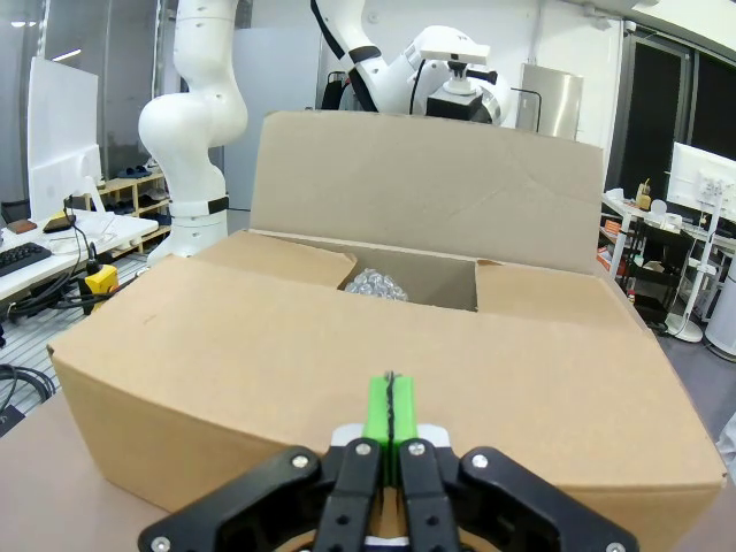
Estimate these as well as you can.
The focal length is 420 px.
The depth of the surface at [222, 78] is 65.8 centimetres.
The depth of the surface at [303, 53] is 349.1 centimetres.
The depth of the surface at [232, 175] is 412.8 centimetres.
The depth of the surface at [404, 461] is 10.0 centimetres.
The depth of the surface at [543, 316] is 27.3 centimetres.
The depth of the surface at [395, 476] is 10.4 centimetres.
The vector from the surface at [404, 461] to the surface at [303, 53] has a length of 414.3 centimetres.
